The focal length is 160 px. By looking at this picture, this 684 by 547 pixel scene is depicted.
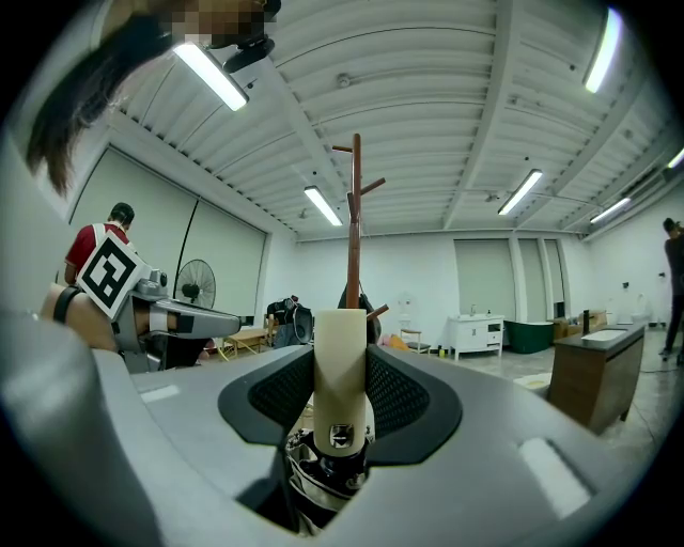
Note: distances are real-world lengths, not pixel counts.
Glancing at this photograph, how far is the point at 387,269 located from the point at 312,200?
2185mm

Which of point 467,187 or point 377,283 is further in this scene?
point 377,283

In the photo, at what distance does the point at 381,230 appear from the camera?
3576mm

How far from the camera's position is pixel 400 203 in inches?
108.35

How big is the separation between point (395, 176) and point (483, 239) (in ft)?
8.69

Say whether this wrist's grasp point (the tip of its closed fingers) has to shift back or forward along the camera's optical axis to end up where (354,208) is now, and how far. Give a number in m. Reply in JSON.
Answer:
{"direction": "forward", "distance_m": 0.307}

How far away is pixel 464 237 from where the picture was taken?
3.09 meters

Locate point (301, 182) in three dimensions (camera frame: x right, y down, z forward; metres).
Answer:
(-0.642, -1.353, 2.328)

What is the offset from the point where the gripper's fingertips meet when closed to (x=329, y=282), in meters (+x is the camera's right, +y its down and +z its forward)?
(-0.304, 0.298, 3.718)

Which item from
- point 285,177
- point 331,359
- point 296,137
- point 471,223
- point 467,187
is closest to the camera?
point 331,359

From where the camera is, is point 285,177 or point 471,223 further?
point 471,223

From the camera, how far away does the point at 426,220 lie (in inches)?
126.87

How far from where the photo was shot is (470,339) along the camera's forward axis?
2304mm

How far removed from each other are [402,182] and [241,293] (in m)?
3.57

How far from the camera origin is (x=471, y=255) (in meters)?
2.98

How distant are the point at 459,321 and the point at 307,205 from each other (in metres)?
3.55

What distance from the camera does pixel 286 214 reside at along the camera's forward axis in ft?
10.83

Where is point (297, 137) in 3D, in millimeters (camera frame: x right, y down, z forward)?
(-521, -1513, 1530)

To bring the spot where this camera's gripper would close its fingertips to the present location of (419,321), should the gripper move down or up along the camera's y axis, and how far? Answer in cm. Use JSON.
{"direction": "down", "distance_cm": 104.4}

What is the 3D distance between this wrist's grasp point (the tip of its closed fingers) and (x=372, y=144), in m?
2.16

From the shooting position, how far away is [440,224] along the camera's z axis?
124.20 inches

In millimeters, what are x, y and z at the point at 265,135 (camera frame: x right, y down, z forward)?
(-900, -1553, 1461)

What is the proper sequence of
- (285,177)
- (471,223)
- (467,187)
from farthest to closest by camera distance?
(471,223) > (285,177) > (467,187)

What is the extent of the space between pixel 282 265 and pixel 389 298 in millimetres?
2631

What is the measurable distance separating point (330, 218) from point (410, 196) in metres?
1.44

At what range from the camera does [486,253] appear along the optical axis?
9.408 feet

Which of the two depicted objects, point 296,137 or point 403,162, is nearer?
point 296,137
